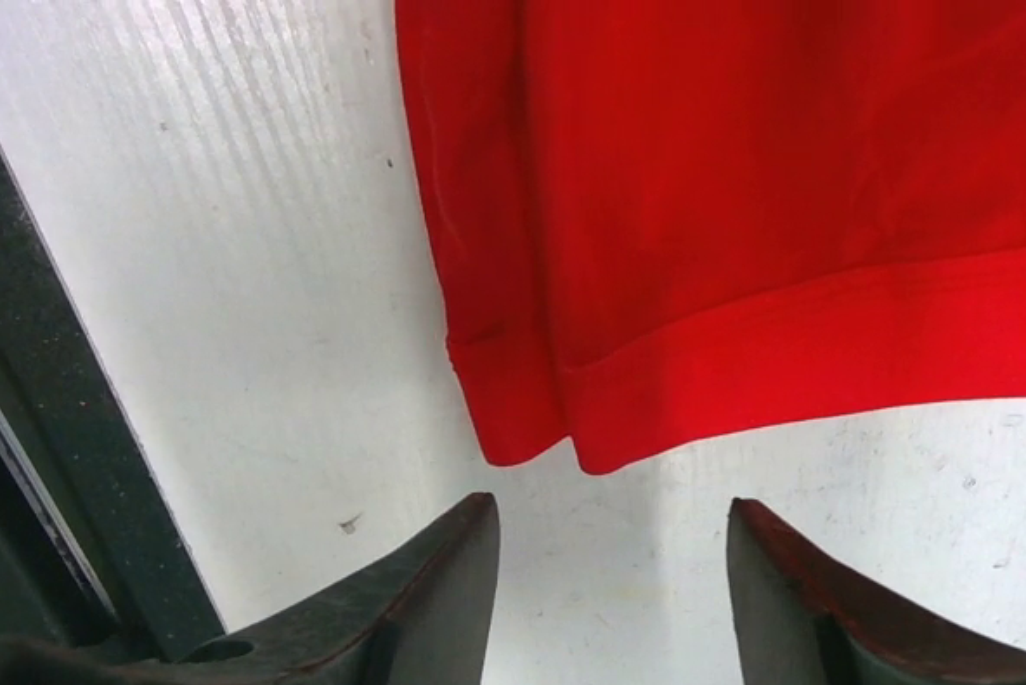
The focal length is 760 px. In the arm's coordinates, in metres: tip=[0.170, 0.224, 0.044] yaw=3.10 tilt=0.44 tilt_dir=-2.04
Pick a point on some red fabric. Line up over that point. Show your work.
Red fabric: at (801, 208)
Where the gripper would land: (585, 433)
Offset right in the image ≈ 0.048 m
Offset up in the image ≈ 0.050 m
Image right, in the arm's axes = (cos(yaw), sin(yaw)) = (cos(3.10), sin(3.10)) = (-0.999, 0.042)
Image up, in the arm's axes = (-sin(yaw), cos(yaw)) = (-0.042, -0.999)
Move = offset right × image right + offset up × image up = 0.048 × (-0.999, 0.042) + 0.050 × (-0.042, -0.999) = (-0.050, -0.048) m
Target = tip + move = (0.170, 0.224) + (-0.050, -0.048) = (0.120, 0.176) m
Distance to move = √((-0.050)² + (-0.048)²) = 0.069 m
Lined up before the move (within 0.02 m)? 0.069 ≥ 0.02, so no
